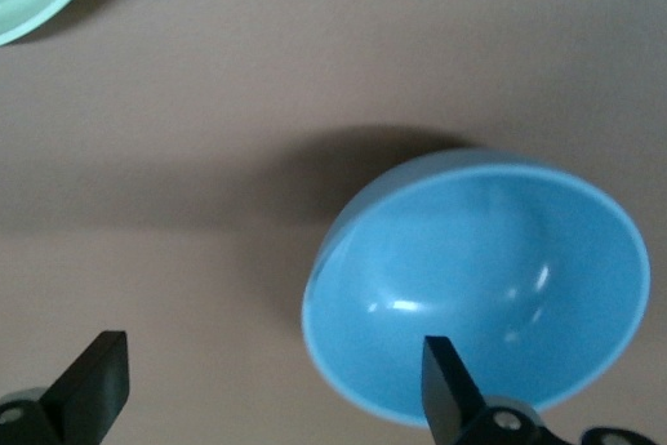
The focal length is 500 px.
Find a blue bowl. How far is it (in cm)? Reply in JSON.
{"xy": [477, 284], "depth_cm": 24.6}
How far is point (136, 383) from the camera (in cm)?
30.0
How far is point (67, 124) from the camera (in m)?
0.224
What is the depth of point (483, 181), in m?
0.222
